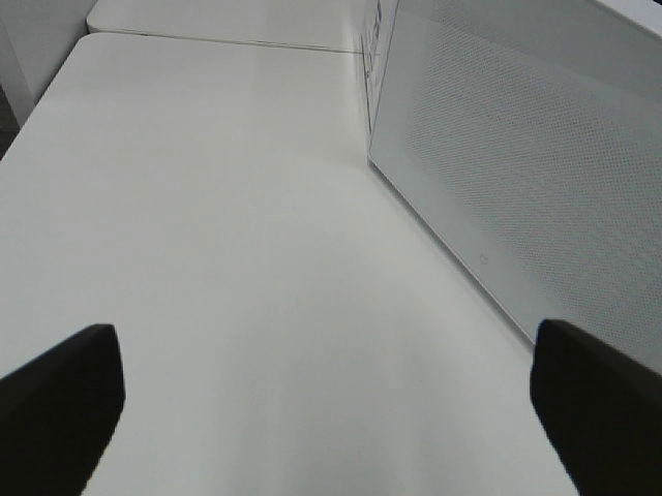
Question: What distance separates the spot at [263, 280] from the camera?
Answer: 42.4 centimetres.

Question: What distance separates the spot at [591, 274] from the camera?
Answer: 33.2 centimetres.

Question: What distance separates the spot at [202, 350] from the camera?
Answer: 37.5 centimetres.

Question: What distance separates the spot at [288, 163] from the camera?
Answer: 52.6 centimetres.

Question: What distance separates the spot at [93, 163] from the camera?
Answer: 50.1 centimetres.

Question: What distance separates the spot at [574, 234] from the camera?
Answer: 33.5 centimetres.

